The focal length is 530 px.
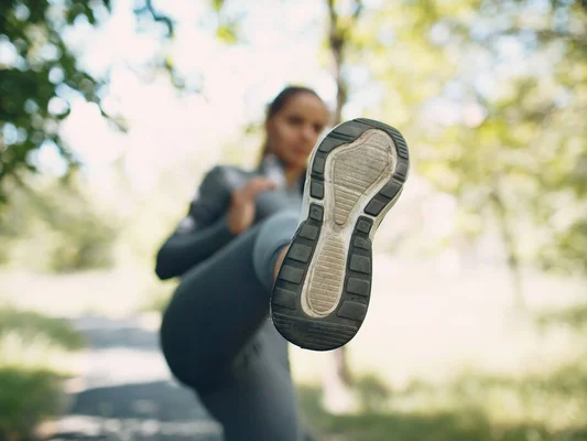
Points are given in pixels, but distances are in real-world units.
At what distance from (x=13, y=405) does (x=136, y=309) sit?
16.6 m

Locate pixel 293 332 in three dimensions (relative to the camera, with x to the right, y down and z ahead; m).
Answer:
(0.00, 0.25, 1.15)

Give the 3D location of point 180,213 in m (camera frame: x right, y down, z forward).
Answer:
(-3.96, -0.25, 18.43)

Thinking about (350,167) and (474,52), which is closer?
(350,167)

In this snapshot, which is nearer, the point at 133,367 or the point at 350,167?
the point at 350,167

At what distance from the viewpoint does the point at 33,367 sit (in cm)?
653

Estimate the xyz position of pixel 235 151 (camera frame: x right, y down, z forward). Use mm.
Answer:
(-1090, -1287, 9844)

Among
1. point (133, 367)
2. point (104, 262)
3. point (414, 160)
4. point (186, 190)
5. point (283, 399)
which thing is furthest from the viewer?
point (104, 262)

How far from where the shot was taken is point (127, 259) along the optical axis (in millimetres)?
21436

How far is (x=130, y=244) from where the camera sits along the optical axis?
20757 millimetres

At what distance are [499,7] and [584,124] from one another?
1399 mm

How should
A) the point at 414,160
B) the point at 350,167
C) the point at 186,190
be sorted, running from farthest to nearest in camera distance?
the point at 186,190, the point at 414,160, the point at 350,167

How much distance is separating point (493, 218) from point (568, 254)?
166 centimetres

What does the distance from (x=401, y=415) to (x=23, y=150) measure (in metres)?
3.54

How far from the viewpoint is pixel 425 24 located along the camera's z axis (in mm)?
5442

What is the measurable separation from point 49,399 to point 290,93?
4.83 m

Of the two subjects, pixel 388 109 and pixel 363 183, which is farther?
pixel 388 109

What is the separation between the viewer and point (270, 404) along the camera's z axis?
1.67 metres

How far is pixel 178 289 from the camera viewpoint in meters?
1.57

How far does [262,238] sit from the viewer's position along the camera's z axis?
131 centimetres

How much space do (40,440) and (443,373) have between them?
3.95m

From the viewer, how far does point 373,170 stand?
135 centimetres

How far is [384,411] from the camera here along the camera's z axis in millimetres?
4699
